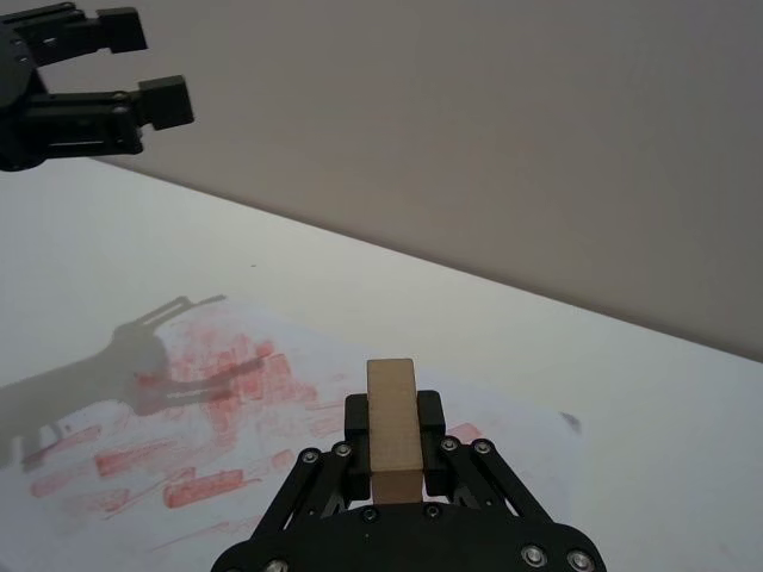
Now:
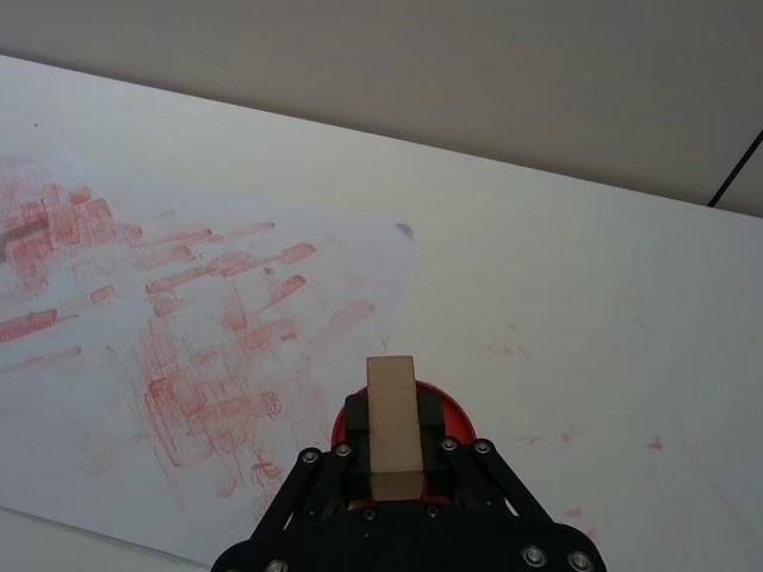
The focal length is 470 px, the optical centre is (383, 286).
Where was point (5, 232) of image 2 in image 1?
[202, 381]
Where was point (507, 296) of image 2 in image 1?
[691, 516]
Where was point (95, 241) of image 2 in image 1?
[277, 399]
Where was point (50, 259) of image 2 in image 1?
[239, 414]
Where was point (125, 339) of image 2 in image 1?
hidden
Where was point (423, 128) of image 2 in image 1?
[577, 301]
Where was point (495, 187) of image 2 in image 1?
[659, 375]
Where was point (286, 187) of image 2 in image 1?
[447, 357]
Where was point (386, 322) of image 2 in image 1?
hidden
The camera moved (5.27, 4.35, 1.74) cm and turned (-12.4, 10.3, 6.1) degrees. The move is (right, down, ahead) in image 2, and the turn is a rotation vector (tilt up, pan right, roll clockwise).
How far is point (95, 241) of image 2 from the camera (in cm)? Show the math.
Match in image 1: (277, 399)
Lens distortion: small
With the camera's turn undone = (277, 399) rotated by (12.4, -10.3, -6.1) degrees = (196, 314)
Disparity in x = 196 - 95 = 101 px
Pixels from centre = 196 - 383 = -187 px
Depth = (focal length * move right - pixels from centre * move ahead) / disparity = (470 * 5.27 - (-187) * 1.74) / 101 = (2476.9 - (-325.38)) / 101 = 2802.28 / 101 = 27.7 cm
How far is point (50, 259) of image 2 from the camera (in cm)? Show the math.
Match in image 1: (239, 414)
Lens distortion: small
With the camera's turn undone = (239, 414) rotated by (12.4, -10.3, -6.1) degrees = (158, 334)
Disparity in x = 158 - 50 = 108 px
Pixels from centre = 158 - 383 = -225 px
Depth = (focal length * move right - pixels from centre * move ahead) / disparity = (470 * 5.27 - (-225) * 1.74) / 108 = (2476.9 - (-391.5)) / 108 = 2868.4 / 108 = 26.6 cm
